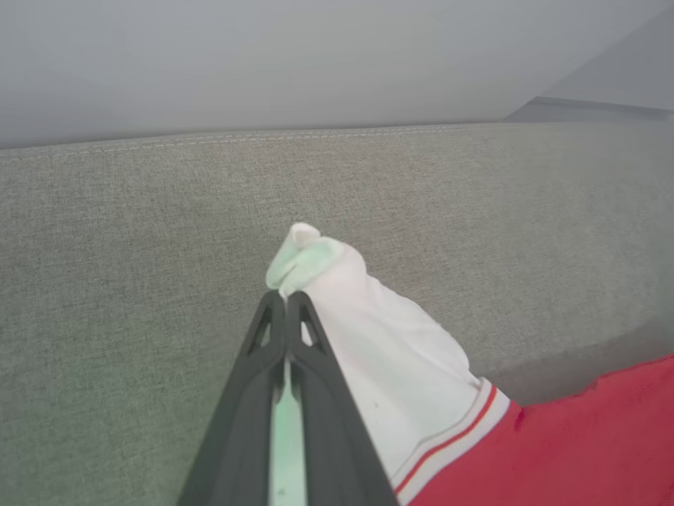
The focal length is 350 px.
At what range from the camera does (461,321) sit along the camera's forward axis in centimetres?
21.9

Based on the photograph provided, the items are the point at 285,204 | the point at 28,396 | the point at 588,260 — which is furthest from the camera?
the point at 588,260

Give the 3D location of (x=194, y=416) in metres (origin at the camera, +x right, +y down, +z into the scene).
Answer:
(-0.063, 0.072, 0.145)

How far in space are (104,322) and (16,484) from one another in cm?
6.7

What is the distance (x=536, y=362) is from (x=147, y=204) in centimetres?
25.4

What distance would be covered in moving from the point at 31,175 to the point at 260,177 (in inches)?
4.49

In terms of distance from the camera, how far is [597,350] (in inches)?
10.59

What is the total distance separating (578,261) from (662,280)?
0.126m

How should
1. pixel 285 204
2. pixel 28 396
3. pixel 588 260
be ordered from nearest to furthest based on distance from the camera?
1. pixel 28 396
2. pixel 285 204
3. pixel 588 260

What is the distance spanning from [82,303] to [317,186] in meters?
0.135

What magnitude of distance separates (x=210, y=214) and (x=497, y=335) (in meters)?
0.188

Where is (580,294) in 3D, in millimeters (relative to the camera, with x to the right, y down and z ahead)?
(181, 31, 277)

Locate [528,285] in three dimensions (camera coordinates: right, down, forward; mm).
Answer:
(130, 22, 253)

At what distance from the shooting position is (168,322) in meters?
0.149

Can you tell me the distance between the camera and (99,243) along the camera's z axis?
146mm

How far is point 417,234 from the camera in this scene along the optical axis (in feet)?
0.735

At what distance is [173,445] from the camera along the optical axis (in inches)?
5.47

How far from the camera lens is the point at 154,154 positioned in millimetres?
171

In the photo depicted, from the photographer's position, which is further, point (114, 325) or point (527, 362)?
point (527, 362)

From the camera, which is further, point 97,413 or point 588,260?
point 588,260

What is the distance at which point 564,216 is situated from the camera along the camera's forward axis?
29.8 centimetres

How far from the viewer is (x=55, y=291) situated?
0.134 m

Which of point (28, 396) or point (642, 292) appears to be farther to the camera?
point (642, 292)
